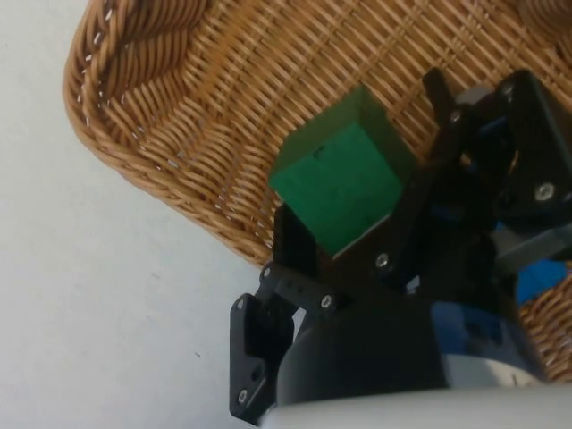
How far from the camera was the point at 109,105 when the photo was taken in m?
0.243

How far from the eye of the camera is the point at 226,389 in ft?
1.328

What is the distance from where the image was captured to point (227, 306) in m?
0.365

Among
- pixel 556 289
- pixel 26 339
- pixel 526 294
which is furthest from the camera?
pixel 26 339

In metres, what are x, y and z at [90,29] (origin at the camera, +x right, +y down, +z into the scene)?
(-0.078, -0.077, 0.216)

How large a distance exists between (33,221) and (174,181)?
0.149 metres

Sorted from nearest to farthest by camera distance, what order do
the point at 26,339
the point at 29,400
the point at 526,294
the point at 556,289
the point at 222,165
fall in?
the point at 526,294 < the point at 222,165 < the point at 556,289 < the point at 26,339 < the point at 29,400

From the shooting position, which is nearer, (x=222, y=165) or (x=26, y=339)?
(x=222, y=165)

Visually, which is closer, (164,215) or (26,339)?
(164,215)

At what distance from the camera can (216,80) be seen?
27.7 centimetres

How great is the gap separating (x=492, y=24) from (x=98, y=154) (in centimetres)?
18.8

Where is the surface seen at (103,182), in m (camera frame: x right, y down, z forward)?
(-0.112, -0.025, 0.330)

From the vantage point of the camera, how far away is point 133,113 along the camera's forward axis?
0.254 m

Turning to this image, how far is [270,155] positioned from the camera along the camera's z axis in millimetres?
293

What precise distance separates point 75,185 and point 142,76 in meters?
0.113

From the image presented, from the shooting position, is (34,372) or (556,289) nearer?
(556,289)

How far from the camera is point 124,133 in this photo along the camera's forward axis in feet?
0.815

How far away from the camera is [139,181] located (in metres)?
0.251

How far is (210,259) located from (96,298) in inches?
3.59

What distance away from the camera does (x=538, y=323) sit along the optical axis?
316 millimetres

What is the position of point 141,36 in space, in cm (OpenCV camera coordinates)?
(-6.2, -8.0, 23.3)

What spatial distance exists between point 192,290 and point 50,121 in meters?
0.136

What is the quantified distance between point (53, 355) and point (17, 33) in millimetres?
235
